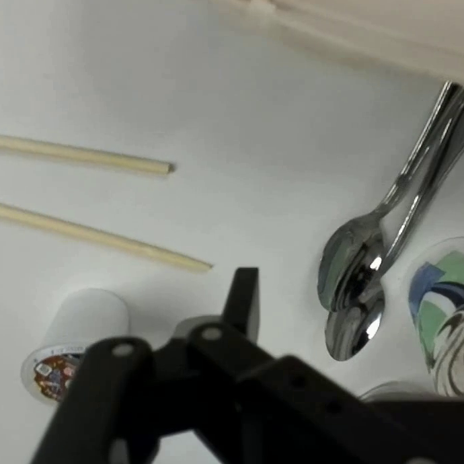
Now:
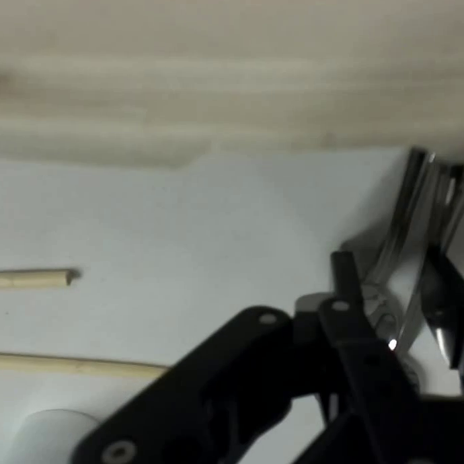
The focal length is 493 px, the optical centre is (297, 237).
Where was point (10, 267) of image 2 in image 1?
[129, 153]
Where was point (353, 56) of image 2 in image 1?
[435, 41]
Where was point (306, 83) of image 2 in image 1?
[417, 46]
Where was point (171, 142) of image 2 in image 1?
[361, 55]
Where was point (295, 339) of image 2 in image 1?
on the gripper
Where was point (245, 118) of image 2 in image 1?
[392, 53]
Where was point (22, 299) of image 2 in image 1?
[124, 181]
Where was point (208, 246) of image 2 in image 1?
[271, 166]
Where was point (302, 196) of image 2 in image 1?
[342, 142]
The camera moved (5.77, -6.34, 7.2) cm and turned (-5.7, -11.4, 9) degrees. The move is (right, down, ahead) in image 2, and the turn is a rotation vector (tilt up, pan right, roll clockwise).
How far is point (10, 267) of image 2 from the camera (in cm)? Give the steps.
In image 1: (129, 153)
Lens distortion: small
Corrected for the turn = (129, 153) rotated by (5.7, 11.4, -9) degrees = (216, 126)
Parallax in x = 216 - 10 = 206 px
Pixels from centre = 216 - 297 = -81 px
Depth = (focal length · move right - pixels from centre · move ahead) / parallax = (493 · 5.77 - (-81) · 7.2) / 206 = (2844.61 - (-583.2)) / 206 = 3427.81 / 206 = 16.6 cm
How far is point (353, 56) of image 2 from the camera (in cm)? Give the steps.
In image 1: (435, 41)
Lens distortion: small
Corrected for the turn = (435, 41) rotated by (5.7, 11.4, -9) degrees = (516, -67)
Parallax in x = 516 - 353 = 163 px
Pixels from centre = 516 - 297 = 219 px
Depth = (focal length · move right - pixels from centre · move ahead) / parallax = (493 · 5.77 - 219 · 7.2) / 163 = (2844.61 - 1576.8) / 163 = 1267.81 / 163 = 7.8 cm
